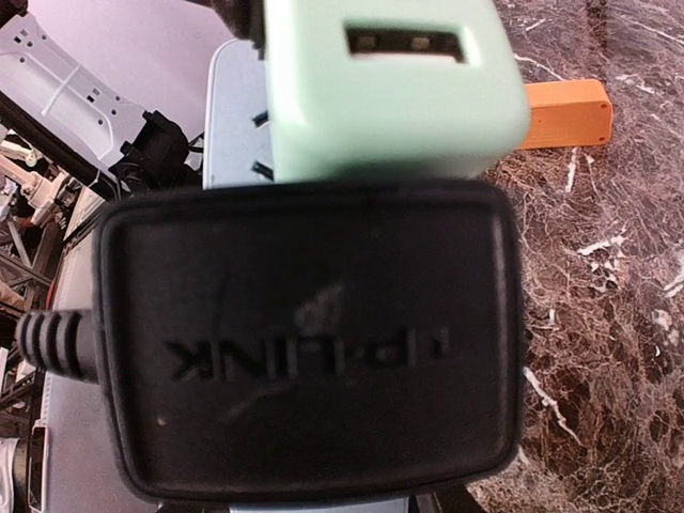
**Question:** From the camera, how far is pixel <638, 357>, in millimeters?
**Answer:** ~170 millimeters

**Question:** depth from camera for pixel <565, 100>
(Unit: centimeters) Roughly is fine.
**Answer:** ~23 centimeters

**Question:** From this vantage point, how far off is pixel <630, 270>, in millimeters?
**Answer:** ~196 millimeters

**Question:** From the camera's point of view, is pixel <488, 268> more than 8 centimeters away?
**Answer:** nope

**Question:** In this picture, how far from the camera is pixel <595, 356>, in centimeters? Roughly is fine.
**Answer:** ~19 centimeters

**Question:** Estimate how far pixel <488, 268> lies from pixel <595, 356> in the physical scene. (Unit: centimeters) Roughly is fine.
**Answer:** ~22 centimeters

